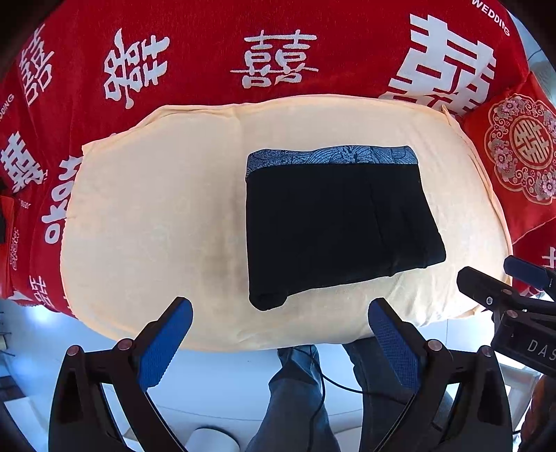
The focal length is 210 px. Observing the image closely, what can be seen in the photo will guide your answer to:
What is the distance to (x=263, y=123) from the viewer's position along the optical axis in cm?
41.0

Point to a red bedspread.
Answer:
[209,52]

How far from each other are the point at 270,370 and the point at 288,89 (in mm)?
915

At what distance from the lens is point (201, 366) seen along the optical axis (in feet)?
2.407

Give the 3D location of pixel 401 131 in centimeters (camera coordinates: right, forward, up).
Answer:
(27.4, 38.3, 23.6)

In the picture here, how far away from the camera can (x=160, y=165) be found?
379 mm

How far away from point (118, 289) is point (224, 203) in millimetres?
272

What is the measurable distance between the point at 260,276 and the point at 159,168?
31.8 centimetres

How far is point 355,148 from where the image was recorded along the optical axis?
0.929 ft

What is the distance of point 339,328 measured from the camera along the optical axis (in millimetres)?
322

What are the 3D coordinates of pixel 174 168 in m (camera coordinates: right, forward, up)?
(-0.210, 0.377, 0.136)

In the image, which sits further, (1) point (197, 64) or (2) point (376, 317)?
(1) point (197, 64)

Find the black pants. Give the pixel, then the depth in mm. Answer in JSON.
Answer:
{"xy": [334, 223], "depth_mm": 261}

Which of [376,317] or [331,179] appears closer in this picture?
[376,317]

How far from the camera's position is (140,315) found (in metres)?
0.316

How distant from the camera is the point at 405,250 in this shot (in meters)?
0.244

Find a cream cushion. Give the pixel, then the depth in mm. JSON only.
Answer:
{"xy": [156, 216], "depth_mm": 349}

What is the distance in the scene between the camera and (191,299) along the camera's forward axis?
1.063ft

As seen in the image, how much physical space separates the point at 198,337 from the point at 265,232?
0.228m

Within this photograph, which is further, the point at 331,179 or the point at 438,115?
the point at 438,115
